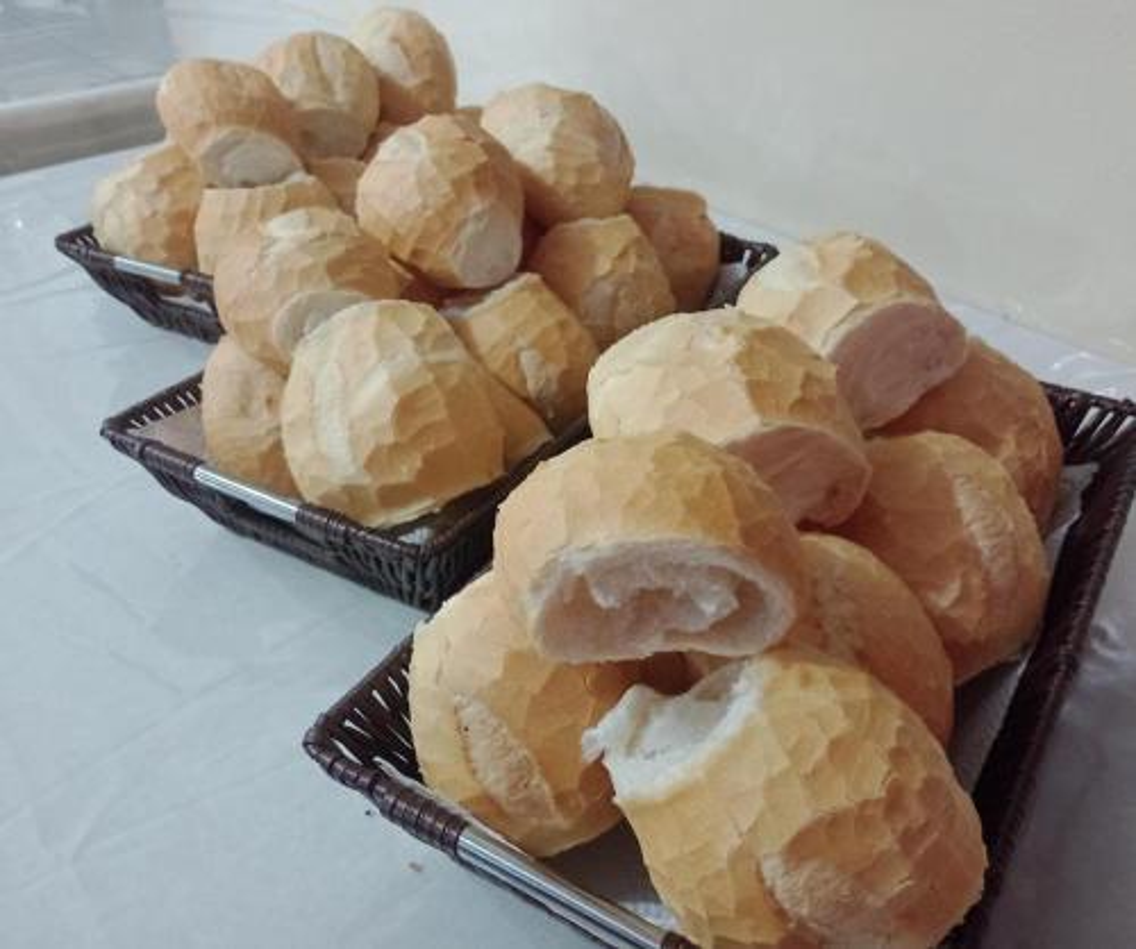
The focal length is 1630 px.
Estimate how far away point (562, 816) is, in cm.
46.3
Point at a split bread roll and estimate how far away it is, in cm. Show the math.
Pixel: (648, 552)
Edges: (494, 541), (803, 564)
Apparent size = √((803 − 494)² + (564 − 541)²) = 310 px
True size ≈ 8.0 cm
Distance = focal length × true size ÷ apparent size = 1630 × 8.0 ÷ 310 = 42.1 cm
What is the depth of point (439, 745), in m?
0.474
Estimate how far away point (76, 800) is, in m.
0.548
